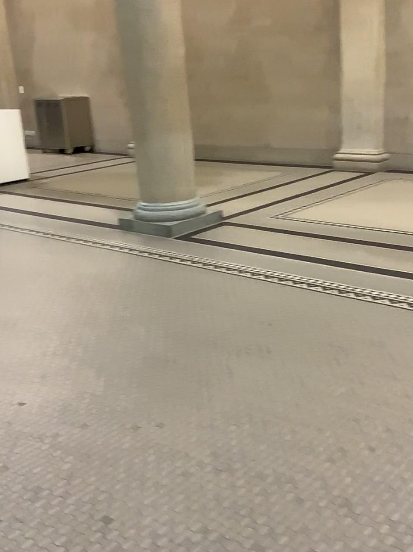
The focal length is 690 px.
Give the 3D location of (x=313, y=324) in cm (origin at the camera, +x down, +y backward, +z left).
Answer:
(28, -398, -62)

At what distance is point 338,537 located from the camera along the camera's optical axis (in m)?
2.22

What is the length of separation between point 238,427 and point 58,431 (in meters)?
0.78

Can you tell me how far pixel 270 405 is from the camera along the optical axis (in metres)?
3.08

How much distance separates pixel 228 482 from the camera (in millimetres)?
2552

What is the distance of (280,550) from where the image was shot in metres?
2.19

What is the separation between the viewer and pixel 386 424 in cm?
285

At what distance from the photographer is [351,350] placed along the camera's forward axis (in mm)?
3593

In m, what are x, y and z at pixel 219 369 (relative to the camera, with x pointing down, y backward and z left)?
(0.47, -3.48, -0.07)

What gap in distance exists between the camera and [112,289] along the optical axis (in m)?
4.84

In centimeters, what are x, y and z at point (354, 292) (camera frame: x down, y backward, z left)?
(11, -443, -97)

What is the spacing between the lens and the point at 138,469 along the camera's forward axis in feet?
8.78

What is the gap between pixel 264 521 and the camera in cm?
233

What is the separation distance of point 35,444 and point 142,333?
3.92 feet
